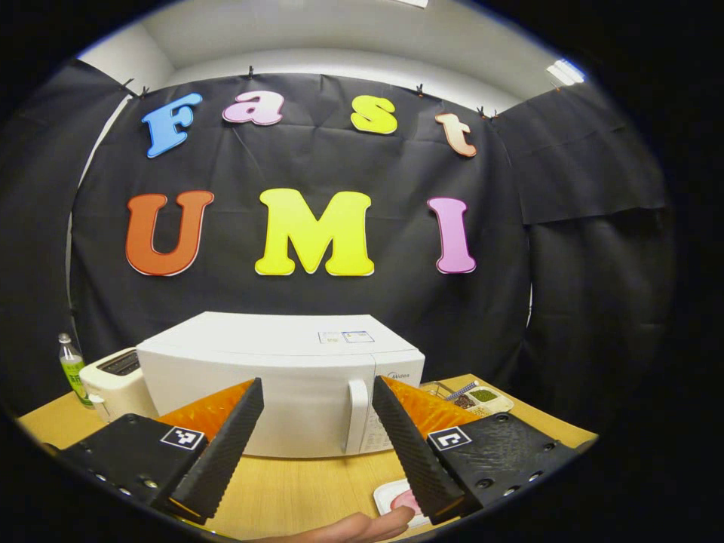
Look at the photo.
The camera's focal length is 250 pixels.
The z-distance from the camera to the white microwave seen at (280, 377) is 25.3 centimeters.
The depth of the point at (345, 247) exceeds that of the point at (263, 443) by 44.3 centimeters.
When the point at (332, 134) and the point at (125, 330) are compared by camera distance, the farther is the point at (332, 134).
From the look of it, the point at (486, 162) is 87.0 centimeters from the camera.
A string stretched from the point at (263, 443) to the white microwave seen at (280, 377) would measure 15.5 centimeters.
